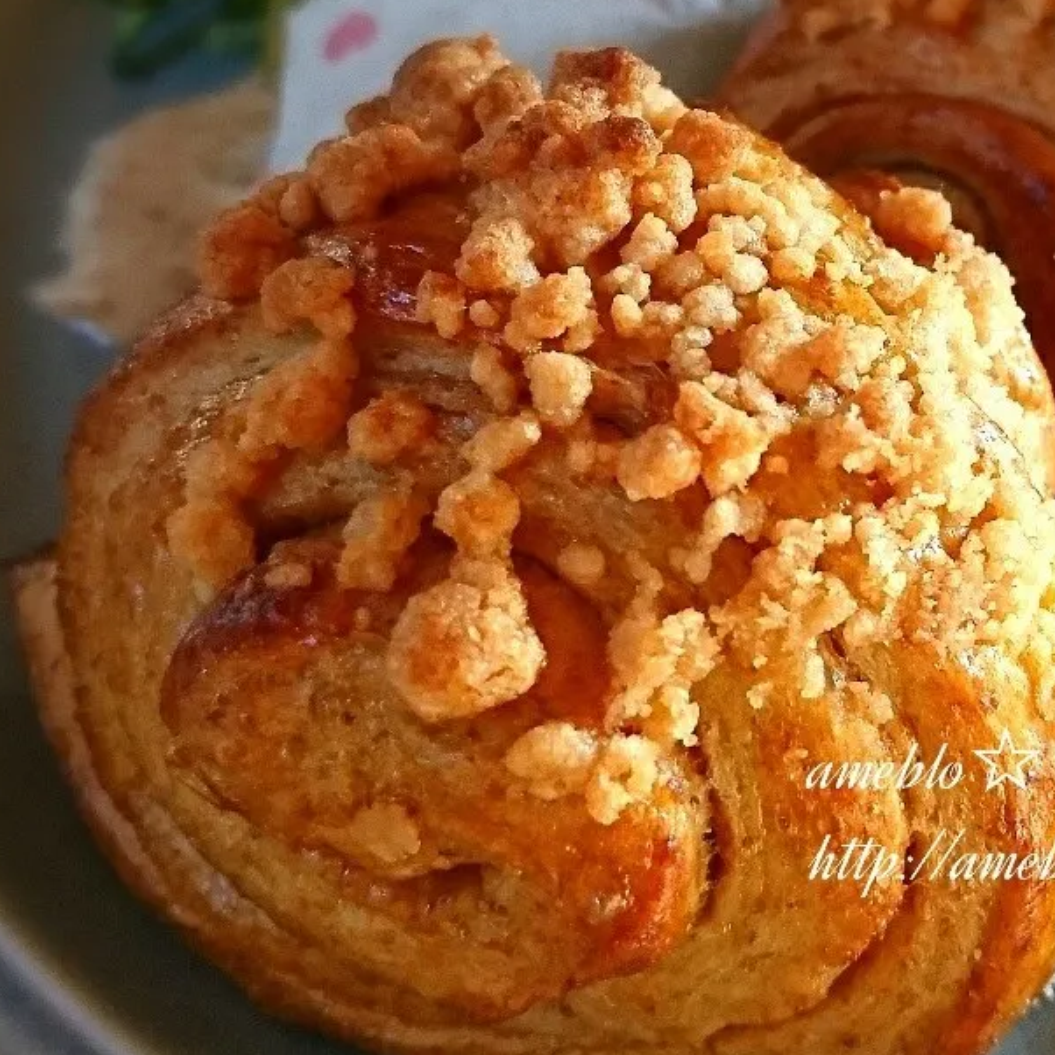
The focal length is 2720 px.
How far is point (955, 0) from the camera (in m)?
0.279
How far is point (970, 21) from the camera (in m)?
0.280
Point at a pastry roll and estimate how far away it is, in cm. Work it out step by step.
Location: (598, 619)
Edges: (204, 277), (1036, 987)
Apparent size = √((1036 − 204)² + (987 − 277)²) = 1094 px
Physical size ≈ 9.4 cm
Distance from the camera = focal length × physical size ÷ apparent size = 2720 × 9.4 ÷ 1094 = 23.4 cm
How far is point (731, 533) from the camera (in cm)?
22.8
